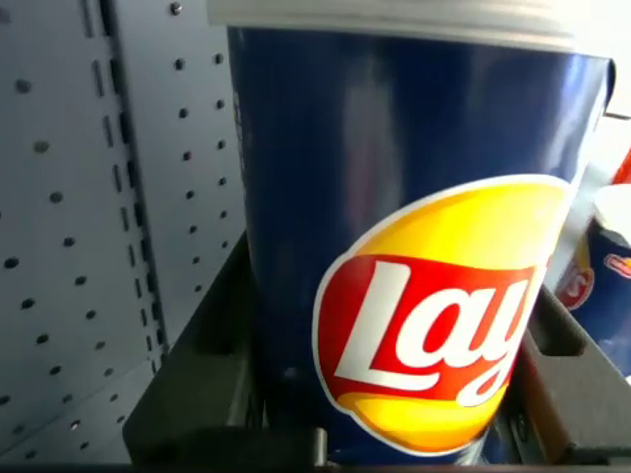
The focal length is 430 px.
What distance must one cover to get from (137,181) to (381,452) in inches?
8.07

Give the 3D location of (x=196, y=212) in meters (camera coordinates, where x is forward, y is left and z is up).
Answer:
(0.273, 0.074, 0.016)

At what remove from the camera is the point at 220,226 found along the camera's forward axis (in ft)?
0.969

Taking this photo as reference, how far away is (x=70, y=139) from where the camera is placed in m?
0.198

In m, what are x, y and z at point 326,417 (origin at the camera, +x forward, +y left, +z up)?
(0.070, -0.002, -0.030)

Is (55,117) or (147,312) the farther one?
(147,312)

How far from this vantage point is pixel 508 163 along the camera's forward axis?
0.049m

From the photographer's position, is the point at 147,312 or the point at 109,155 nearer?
the point at 109,155

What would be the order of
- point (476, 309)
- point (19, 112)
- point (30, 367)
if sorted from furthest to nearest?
point (30, 367) → point (19, 112) → point (476, 309)

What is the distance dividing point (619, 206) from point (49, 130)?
0.858 ft

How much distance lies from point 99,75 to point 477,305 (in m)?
0.202

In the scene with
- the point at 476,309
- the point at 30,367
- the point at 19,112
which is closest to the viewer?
the point at 476,309

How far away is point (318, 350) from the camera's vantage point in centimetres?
6.5

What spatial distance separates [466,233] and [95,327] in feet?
0.809

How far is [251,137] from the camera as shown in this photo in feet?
0.199

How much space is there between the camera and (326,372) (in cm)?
6.6

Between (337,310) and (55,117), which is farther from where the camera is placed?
(55,117)

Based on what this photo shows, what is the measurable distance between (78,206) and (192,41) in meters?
0.103

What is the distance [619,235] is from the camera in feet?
0.615

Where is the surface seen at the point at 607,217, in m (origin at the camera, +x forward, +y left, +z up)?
(0.191, -0.137, 0.009)

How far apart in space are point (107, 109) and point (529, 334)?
0.670 ft

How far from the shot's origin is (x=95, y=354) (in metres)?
0.252

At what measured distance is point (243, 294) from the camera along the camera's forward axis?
87mm
